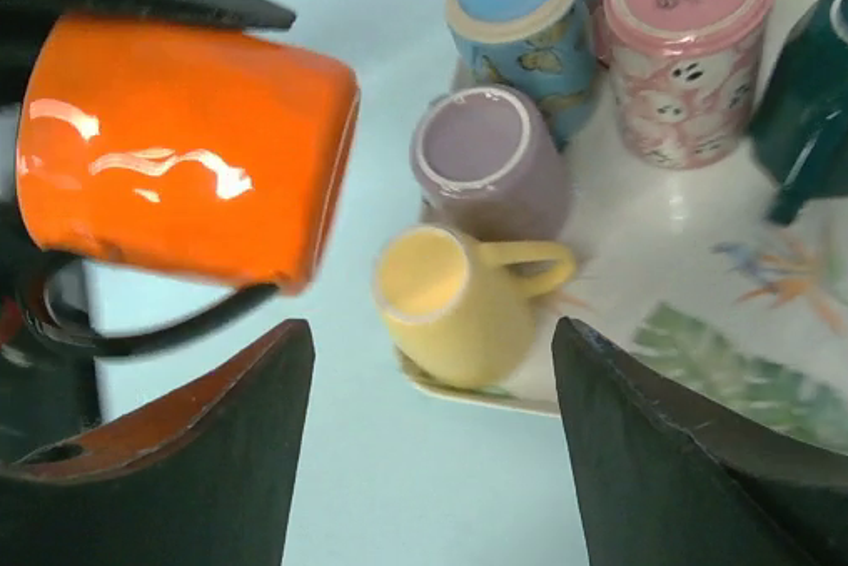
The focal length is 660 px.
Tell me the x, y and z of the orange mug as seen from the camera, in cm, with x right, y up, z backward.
(-7.2, 3.1, -18.3)
